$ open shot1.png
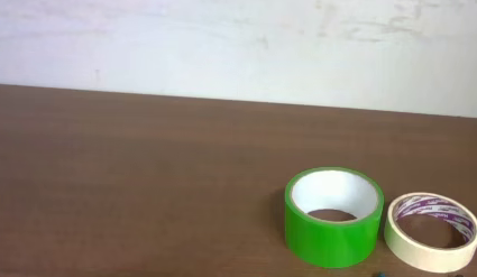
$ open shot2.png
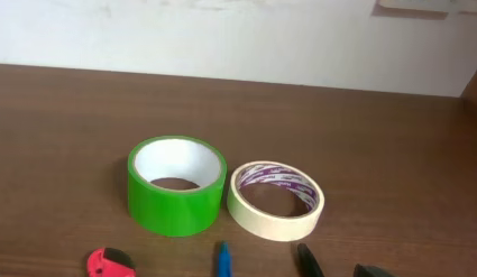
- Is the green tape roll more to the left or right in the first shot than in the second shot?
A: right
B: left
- A
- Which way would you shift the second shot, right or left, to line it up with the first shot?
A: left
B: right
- B
